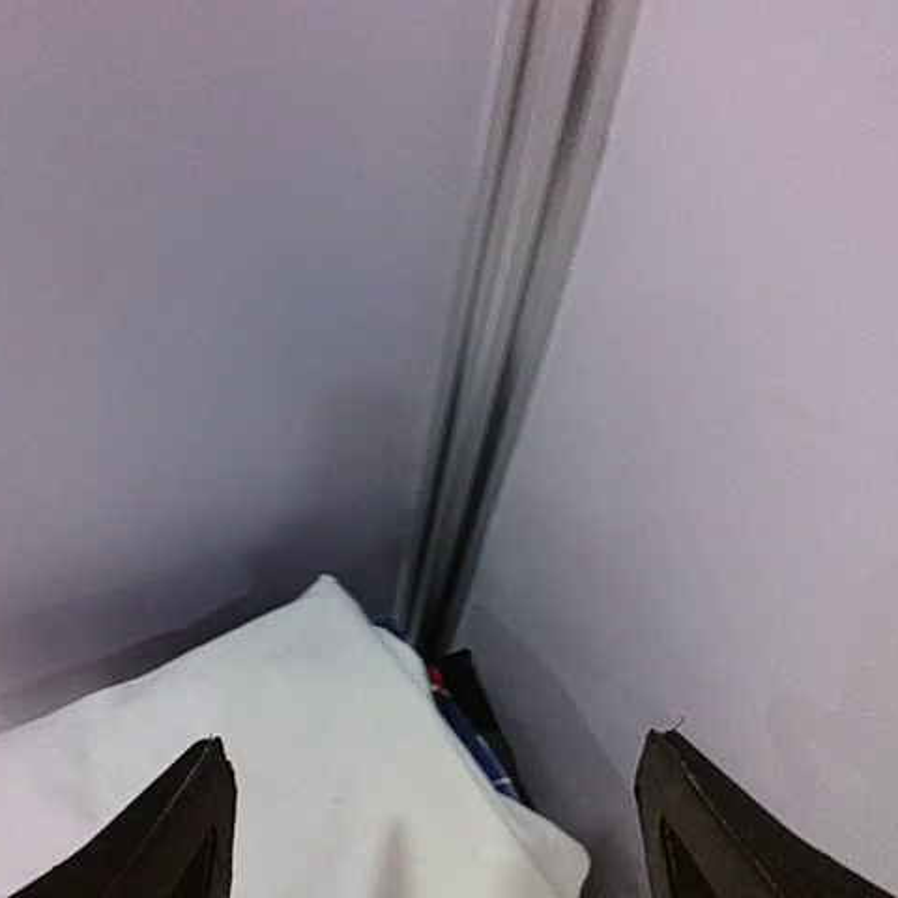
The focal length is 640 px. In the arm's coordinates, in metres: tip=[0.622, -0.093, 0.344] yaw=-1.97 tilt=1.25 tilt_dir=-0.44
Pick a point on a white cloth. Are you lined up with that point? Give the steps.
White cloth: pixel (365, 799)
Going straight down, the gripper lands at: (383, 886)
Offset right in the image ≈ -0.008 m
Offset up in the image ≈ 0.034 m
Image right, in the arm's axes = (cos(yaw), sin(yaw)) = (cos(-1.97), sin(-1.97)) = (-0.389, -0.921)
Image up, in the arm's axes = (-sin(yaw), cos(yaw)) = (0.921, -0.389)
Move = offset right × image right + offset up × image up = -0.008 × (-0.389, -0.921) + 0.034 × (0.921, -0.389) = (0.034, -0.006) m
Goal = tip + move = (0.622, -0.093) + (0.034, -0.006) = (0.656, -0.099) m
Distance to move = √(0.034² + (-0.006)²) = 0.035 m
Lined up (within 0.02 m)? 0.035 ≥ 0.02, so no
